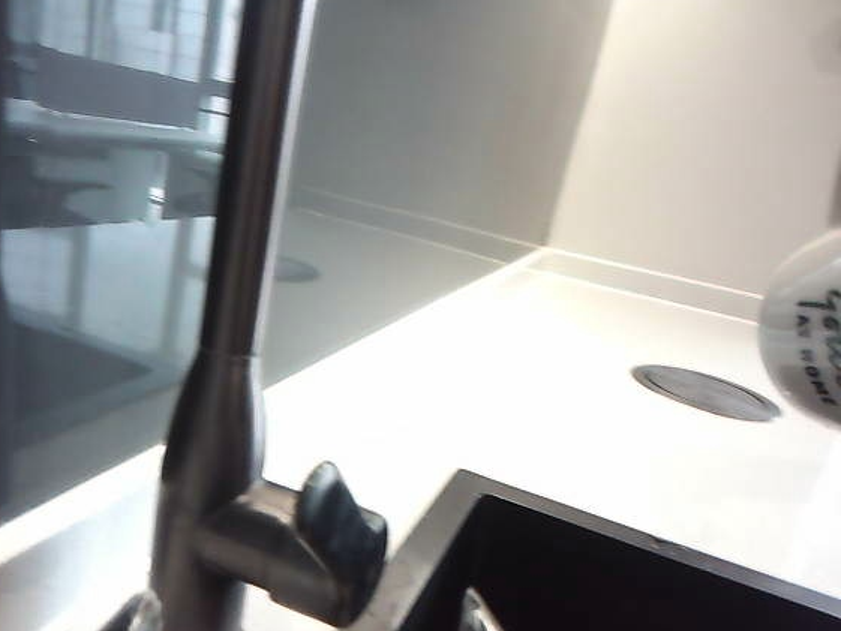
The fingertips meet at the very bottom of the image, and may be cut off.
Compared with the fingertips, the faucet sits off to the side by 4.5 centimetres left.
Counting only the direction the gripper points, the faucet is ahead of the jaw tips by 12.6 centimetres.
The gripper's remaining advance to be level with the angled lever handle at 336,550 is 8.7 centimetres.
